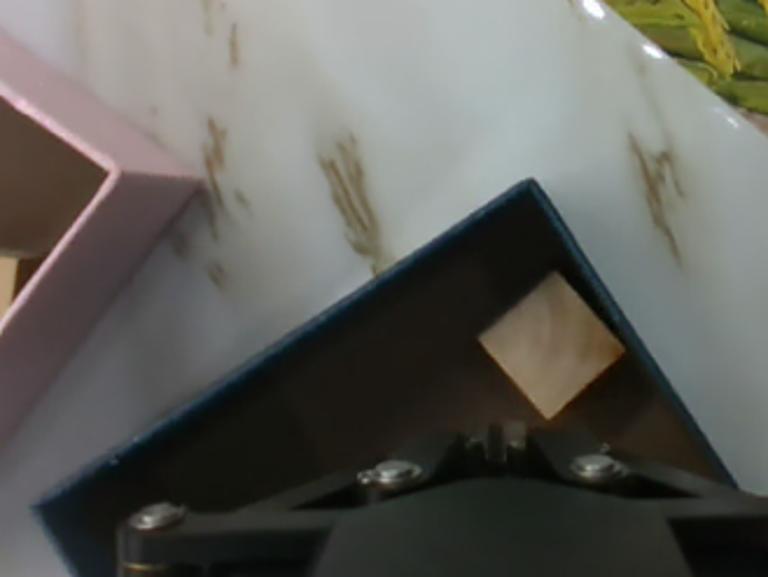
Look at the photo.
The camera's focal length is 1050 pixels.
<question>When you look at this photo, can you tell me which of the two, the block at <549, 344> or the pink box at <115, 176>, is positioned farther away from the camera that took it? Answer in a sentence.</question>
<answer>I think the block.</answer>
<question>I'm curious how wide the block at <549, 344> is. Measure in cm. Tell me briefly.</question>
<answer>2.9 centimetres or so.</answer>
